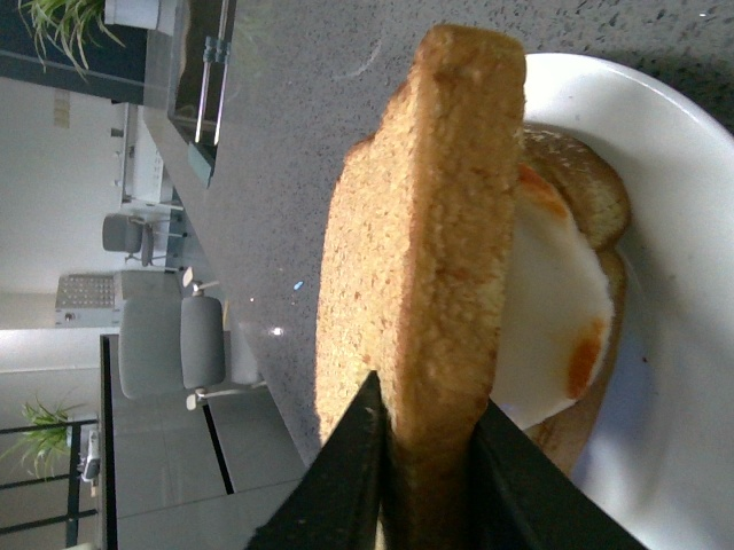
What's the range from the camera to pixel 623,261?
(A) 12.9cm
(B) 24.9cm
A

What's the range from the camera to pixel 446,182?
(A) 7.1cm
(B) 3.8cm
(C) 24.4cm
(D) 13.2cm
A

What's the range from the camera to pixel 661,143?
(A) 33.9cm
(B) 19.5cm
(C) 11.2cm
C

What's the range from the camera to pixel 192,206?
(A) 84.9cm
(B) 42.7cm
A

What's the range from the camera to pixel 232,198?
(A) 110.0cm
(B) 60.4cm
B

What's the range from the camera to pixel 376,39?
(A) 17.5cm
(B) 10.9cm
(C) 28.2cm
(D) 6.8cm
C

